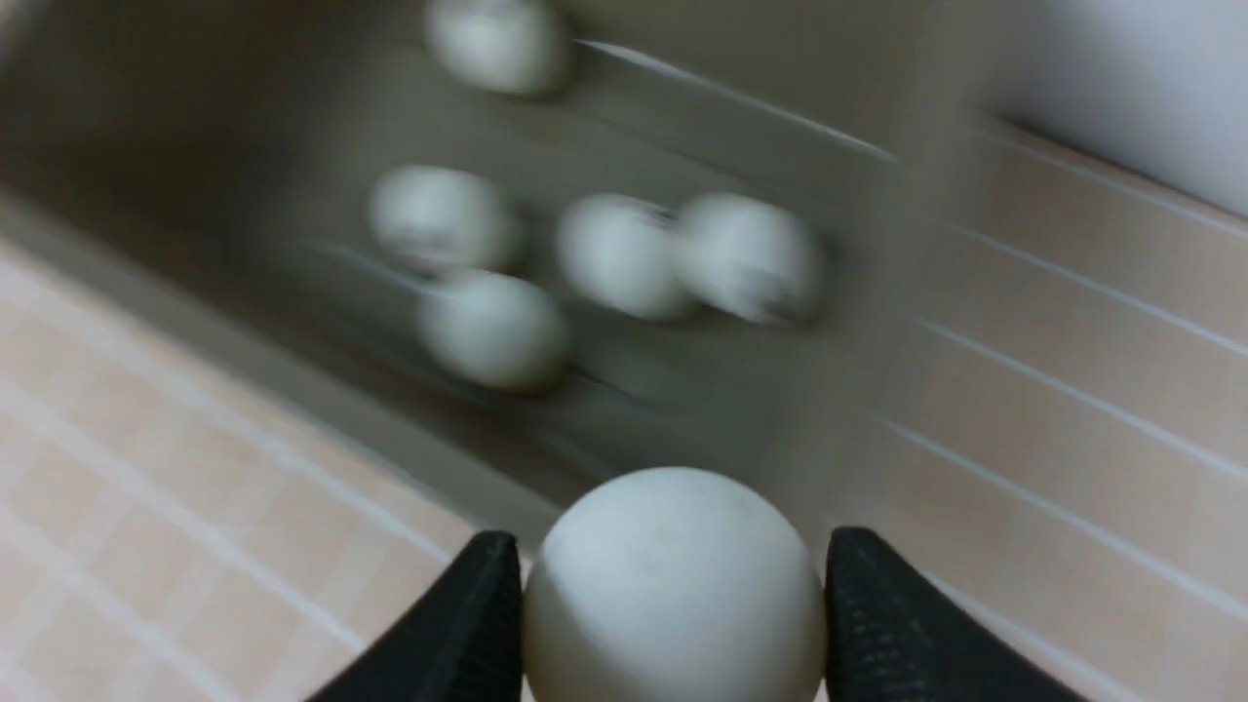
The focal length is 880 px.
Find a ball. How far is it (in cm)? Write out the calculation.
Pixel: (674, 596)
Opposite edges: (526, 585), (819, 585)
Size in the image = 819 - 526 = 293 px
Actual size ~ 3.6 cm
Depth = focal length * actual size / size in the image = 880 * 3.6 / 293 = 10.8 cm
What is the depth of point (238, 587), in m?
0.313
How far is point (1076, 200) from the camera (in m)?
0.324
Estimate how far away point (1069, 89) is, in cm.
31.3
